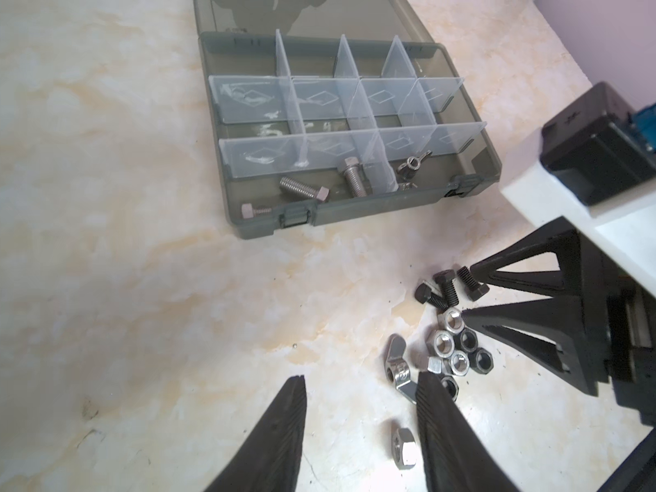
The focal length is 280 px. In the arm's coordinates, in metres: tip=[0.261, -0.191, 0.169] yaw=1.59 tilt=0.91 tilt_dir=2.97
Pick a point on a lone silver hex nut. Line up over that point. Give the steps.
Lone silver hex nut: at (404, 447)
Where the gripper would land: (311, 377)
Error right in the picture ~ 0.074 m
Error up in the picture ~ -0.047 m
Picture right, in the arm's axes = (cos(yaw), sin(yaw)) = (cos(1.59), sin(1.59)) = (-0.019, 1.000)
Picture up, in the arm's axes = (-sin(yaw), cos(yaw)) = (-1.000, -0.019)
Move = error right * picture right + error up * picture up = 0.074 * (-0.019, 1.000) + (-0.047) * (-1.000, -0.019) = (0.046, 0.075) m
Goal = tip + move = (0.261, -0.191) + (0.046, 0.075) = (0.307, -0.116) m
Distance to move = sqrt(0.046**2 + 0.075**2) = 0.088 m
Lined up to begin with (within 0.02 m)? 0.088 >= 0.02, so no
